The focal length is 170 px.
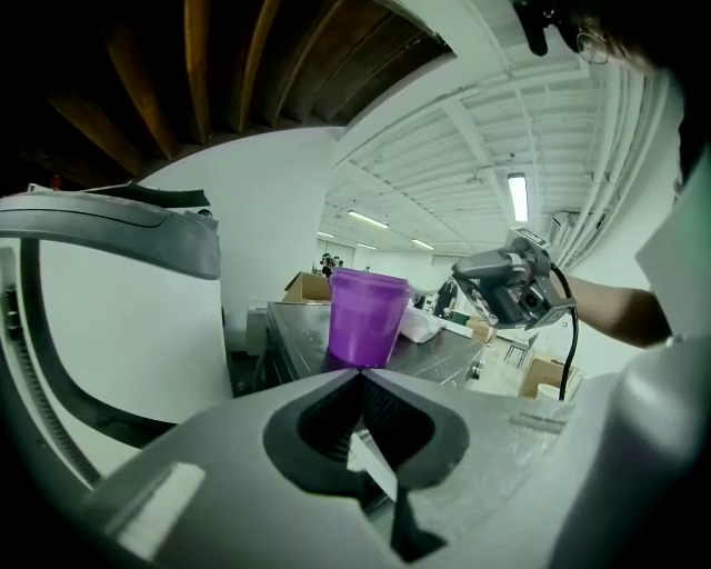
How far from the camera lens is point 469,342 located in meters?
0.48

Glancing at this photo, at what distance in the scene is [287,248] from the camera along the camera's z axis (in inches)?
57.62

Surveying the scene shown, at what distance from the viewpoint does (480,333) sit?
12.282 feet

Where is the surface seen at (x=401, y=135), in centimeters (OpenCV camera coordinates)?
(49.7, -169.5, 146.0)

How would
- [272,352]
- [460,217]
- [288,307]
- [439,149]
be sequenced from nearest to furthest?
[272,352]
[288,307]
[439,149]
[460,217]

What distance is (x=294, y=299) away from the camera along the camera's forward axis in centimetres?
94.8

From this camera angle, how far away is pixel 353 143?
4.881ft

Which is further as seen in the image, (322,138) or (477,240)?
(477,240)

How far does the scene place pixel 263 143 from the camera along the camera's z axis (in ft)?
3.40

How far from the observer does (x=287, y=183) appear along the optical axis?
1.29 m

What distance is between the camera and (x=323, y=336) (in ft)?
1.27

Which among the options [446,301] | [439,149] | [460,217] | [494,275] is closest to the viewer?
[494,275]

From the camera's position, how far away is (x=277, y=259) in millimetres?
1423

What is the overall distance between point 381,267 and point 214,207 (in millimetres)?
4523

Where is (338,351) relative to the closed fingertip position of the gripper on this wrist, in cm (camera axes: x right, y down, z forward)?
(-4.3, 6.7, 18.8)

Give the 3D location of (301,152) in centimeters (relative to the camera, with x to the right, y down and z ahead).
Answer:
(-51.3, -124.4, 127.1)

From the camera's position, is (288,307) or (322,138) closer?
(288,307)

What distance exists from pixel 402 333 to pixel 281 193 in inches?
58.49

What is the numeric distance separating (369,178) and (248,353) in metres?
2.88

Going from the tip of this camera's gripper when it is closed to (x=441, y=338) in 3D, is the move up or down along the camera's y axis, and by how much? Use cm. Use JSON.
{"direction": "down", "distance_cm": 11.6}

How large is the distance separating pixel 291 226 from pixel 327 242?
11.418 ft

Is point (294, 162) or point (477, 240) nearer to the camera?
point (294, 162)

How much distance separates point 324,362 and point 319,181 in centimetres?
172.2

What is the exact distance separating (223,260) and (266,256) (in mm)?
352

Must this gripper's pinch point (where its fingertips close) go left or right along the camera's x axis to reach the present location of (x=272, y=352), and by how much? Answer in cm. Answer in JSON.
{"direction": "left", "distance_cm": 24.1}

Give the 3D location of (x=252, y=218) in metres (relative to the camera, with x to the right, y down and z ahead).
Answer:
(-0.851, -0.560, 1.188)

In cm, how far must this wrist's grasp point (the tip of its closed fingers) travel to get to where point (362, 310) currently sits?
16.3
